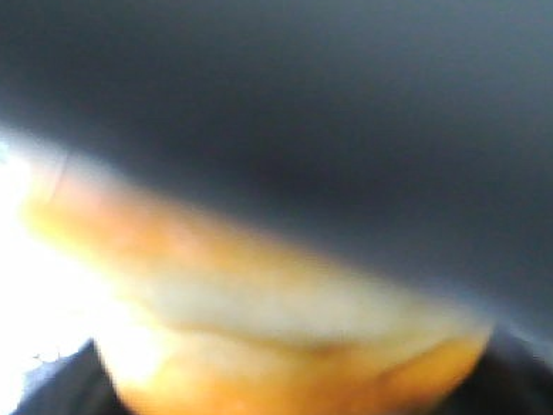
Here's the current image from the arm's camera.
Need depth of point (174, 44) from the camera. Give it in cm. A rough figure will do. approx. 8 cm
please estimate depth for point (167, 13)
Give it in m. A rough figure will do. approx. 0.08 m
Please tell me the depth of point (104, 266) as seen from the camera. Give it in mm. approx. 76 mm
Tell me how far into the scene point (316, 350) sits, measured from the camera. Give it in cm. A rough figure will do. approx. 8 cm
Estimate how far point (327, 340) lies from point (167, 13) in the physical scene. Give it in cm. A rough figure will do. approx. 4 cm
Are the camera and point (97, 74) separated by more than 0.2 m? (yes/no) no
